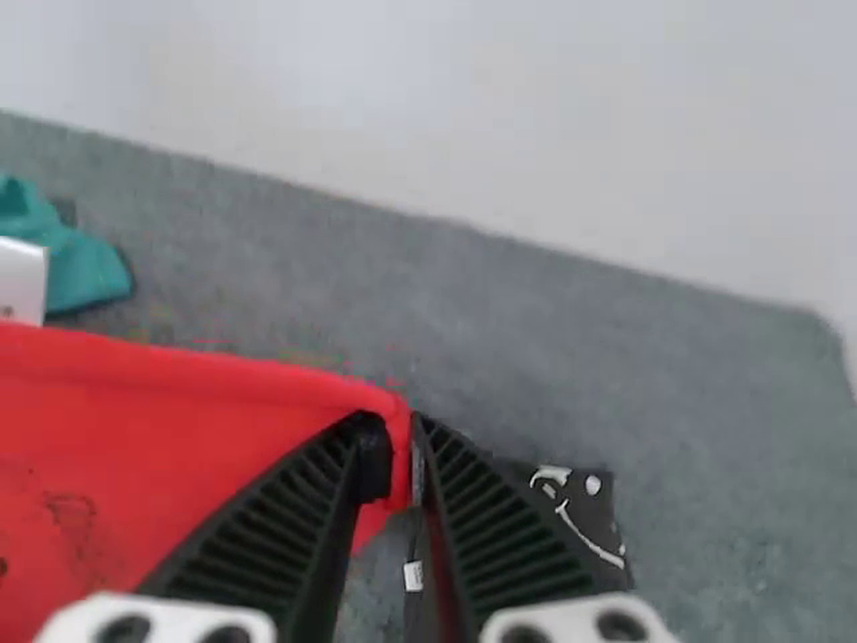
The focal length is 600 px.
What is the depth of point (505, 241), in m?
0.550
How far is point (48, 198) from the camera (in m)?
0.450
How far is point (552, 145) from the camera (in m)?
0.497
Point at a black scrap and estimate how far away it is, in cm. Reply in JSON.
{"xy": [576, 503], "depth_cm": 40.1}
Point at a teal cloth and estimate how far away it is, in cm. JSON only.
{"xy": [67, 256], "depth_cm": 39.6}
